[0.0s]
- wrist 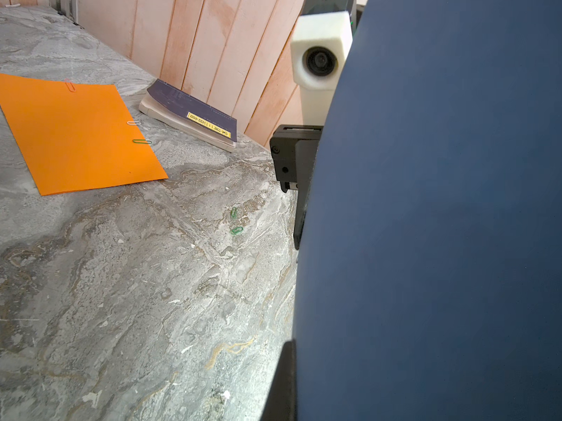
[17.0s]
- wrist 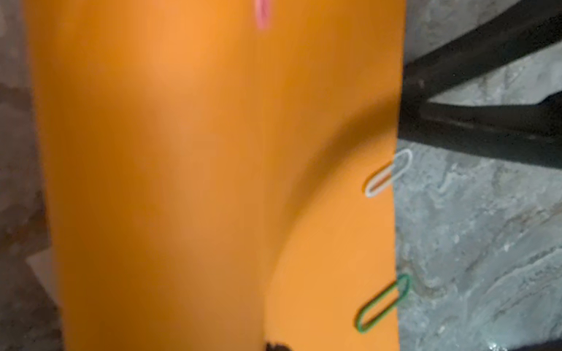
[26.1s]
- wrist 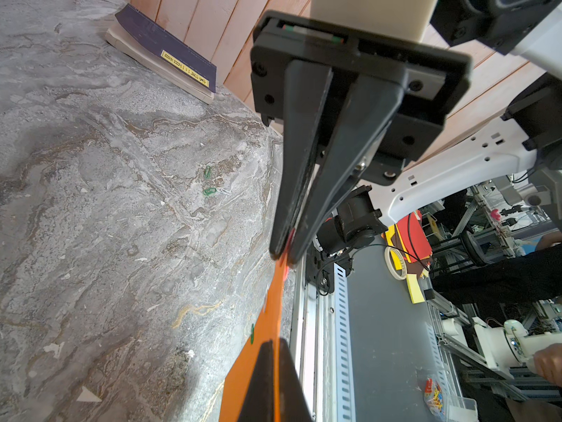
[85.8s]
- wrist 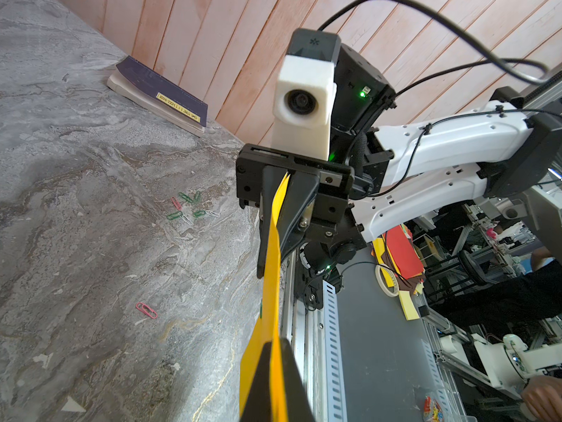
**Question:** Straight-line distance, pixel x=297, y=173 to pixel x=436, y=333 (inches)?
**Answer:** ~31.6 inches

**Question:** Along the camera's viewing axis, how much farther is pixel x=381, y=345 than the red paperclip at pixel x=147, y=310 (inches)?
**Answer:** ~9.5 inches

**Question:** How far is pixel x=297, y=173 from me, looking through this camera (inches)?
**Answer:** ~7.3 inches

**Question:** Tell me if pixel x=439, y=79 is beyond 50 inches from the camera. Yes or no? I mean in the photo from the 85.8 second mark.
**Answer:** no

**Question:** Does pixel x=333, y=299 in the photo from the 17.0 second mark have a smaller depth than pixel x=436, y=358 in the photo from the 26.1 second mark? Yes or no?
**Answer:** yes

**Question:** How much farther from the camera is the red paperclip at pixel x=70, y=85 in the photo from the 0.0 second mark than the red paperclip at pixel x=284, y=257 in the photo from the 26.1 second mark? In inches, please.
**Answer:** 12.1 inches

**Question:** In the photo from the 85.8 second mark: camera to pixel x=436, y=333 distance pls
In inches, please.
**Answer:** ~28.5 inches

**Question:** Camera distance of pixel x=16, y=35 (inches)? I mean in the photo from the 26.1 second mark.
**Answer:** ~11.4 inches

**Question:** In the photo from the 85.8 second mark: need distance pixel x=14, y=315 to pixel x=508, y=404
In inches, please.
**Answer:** ~46.5 inches

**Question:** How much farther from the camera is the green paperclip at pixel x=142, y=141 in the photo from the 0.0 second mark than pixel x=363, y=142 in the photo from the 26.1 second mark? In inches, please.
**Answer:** 12.4 inches

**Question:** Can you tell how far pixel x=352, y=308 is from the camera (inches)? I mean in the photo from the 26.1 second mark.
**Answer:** ~18.8 inches

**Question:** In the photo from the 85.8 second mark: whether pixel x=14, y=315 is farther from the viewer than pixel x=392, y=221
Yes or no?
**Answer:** no

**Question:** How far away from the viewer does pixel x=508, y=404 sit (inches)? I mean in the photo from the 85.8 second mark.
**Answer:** ~28.8 inches

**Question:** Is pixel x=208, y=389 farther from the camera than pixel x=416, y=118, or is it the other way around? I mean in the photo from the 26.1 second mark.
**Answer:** pixel x=208, y=389

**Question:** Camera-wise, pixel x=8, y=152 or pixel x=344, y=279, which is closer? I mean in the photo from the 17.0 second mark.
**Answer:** pixel x=8, y=152

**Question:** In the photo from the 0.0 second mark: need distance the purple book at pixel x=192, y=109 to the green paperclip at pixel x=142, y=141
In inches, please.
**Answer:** ~5.7 inches

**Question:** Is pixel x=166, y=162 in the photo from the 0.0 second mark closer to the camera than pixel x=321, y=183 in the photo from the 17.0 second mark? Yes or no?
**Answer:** no

